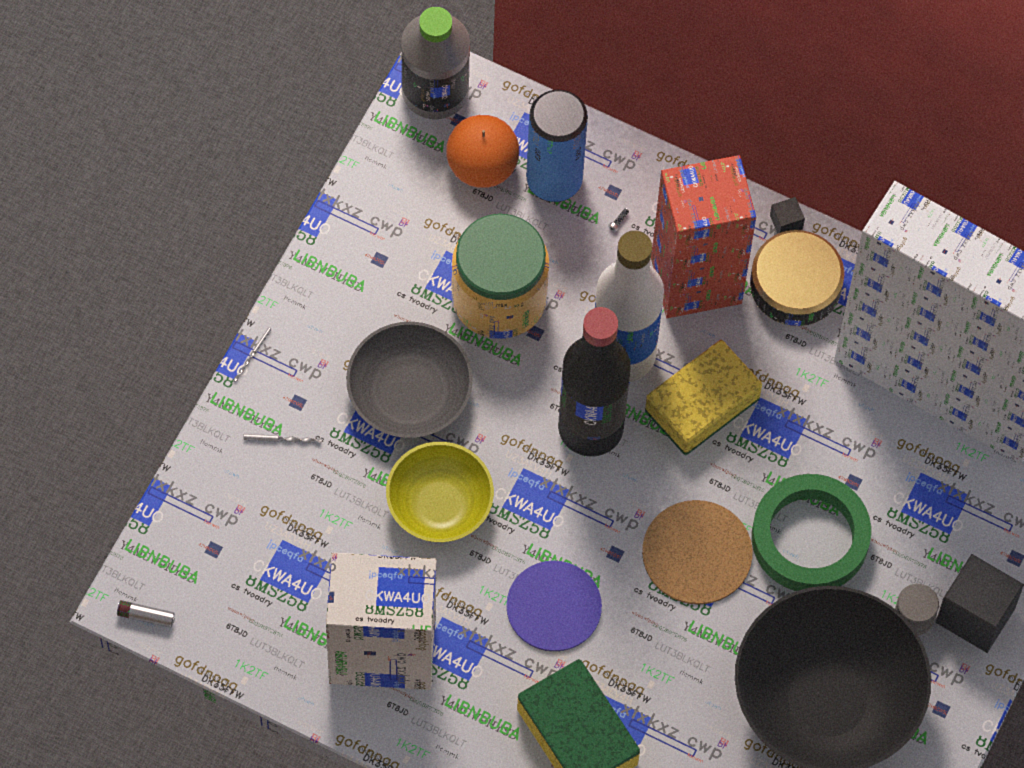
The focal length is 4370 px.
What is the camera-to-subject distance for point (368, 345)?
13.082 feet

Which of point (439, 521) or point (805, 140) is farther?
point (805, 140)

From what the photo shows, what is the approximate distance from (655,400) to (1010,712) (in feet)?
3.202

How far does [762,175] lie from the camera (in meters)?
4.528

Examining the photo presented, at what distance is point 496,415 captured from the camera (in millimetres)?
3988

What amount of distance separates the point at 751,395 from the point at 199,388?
109.5cm

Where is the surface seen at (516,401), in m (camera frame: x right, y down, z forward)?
(0.004, 0.016, 3.994)

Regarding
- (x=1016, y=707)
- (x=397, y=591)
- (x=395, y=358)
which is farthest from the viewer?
(x=1016, y=707)

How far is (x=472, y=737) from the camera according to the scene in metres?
3.865

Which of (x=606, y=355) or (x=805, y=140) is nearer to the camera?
(x=606, y=355)

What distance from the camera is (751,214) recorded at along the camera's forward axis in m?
3.865

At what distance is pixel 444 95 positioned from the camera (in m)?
4.062

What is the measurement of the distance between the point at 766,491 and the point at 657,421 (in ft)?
0.387

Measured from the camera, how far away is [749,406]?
3992mm

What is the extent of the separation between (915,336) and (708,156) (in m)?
0.716

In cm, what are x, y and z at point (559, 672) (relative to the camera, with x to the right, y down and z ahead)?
(4.2, 25.4, 385.0)

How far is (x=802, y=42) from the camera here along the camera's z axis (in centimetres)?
423.9
